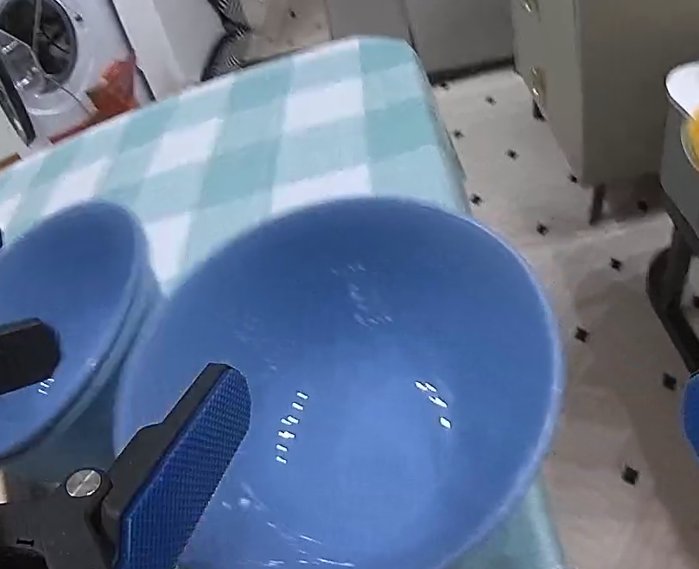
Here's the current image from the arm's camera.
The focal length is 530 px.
- dist the surface at (320, 164) to the surface at (657, 537): 57.6 cm
- washing machine pixel: (34, 24)
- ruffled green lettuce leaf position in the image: not visible
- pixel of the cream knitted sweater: not in view
